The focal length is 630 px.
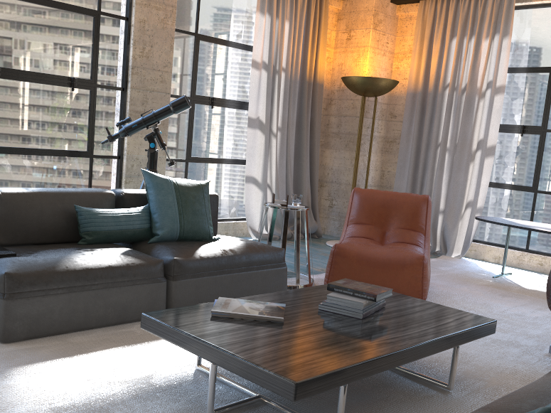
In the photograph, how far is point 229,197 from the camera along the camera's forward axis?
22.7 feet

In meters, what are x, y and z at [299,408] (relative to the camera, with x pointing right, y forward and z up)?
(0.10, 2.60, -0.84)

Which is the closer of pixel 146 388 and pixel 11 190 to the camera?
pixel 146 388

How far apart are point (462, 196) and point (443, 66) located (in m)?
1.46

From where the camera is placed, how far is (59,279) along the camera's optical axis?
3181 millimetres

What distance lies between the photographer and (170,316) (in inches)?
105

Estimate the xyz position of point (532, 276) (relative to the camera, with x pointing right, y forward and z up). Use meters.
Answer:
(2.49, 6.19, -0.68)

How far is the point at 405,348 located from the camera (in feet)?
8.38

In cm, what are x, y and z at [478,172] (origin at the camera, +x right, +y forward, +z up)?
(215, 676, 36)

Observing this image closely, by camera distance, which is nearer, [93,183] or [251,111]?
[93,183]

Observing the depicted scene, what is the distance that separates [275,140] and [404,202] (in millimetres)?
2020

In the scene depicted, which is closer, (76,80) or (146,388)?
(146,388)

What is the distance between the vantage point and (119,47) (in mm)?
5692

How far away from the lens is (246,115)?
6.93 metres

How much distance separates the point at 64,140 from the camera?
17.8 ft

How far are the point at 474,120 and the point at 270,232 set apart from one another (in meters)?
3.15

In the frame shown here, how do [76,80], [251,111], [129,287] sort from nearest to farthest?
[129,287] < [76,80] < [251,111]

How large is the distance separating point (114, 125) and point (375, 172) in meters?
3.40

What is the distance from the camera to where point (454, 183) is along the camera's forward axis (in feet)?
22.5

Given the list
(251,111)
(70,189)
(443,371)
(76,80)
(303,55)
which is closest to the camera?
(443,371)

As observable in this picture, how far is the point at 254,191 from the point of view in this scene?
6.89 m

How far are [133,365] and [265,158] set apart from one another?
4167 millimetres

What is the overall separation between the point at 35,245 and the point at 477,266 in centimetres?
448
